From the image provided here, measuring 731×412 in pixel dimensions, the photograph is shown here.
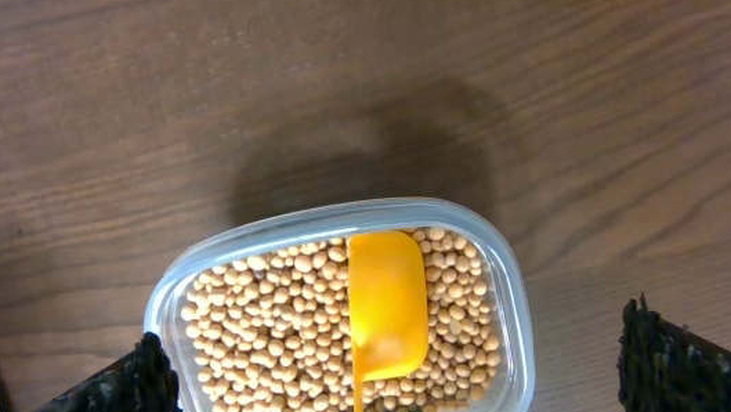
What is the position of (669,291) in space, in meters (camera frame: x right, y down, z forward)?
(0.177, 0.050, 0.254)

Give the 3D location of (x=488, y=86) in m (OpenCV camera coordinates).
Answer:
(0.066, -0.064, 0.237)

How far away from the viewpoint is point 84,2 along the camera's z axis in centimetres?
24.0

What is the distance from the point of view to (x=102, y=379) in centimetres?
7.7

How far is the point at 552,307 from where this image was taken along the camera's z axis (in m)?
0.259

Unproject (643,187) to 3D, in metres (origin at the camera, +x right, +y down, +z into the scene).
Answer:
(0.155, -0.010, 0.243)

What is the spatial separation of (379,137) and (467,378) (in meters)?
0.130

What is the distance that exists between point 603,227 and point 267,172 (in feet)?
0.629

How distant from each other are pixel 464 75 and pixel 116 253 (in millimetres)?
224

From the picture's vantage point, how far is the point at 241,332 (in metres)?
0.204

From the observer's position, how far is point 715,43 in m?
0.227

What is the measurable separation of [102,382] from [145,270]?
0.209 m

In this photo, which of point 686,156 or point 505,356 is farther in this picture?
point 686,156

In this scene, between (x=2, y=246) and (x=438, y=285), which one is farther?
(x=2, y=246)

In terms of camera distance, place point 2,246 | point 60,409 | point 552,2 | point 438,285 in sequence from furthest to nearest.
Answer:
point 2,246, point 552,2, point 438,285, point 60,409

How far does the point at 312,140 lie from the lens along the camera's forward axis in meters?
0.247

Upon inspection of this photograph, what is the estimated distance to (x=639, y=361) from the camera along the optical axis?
8.4 cm

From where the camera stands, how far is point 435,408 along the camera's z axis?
0.688ft

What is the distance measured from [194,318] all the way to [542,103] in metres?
0.205

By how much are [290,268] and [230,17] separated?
13.8 centimetres

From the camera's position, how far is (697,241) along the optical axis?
0.247 m

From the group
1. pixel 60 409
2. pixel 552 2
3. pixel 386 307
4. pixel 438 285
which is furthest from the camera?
pixel 552 2

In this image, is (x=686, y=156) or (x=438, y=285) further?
(x=686, y=156)
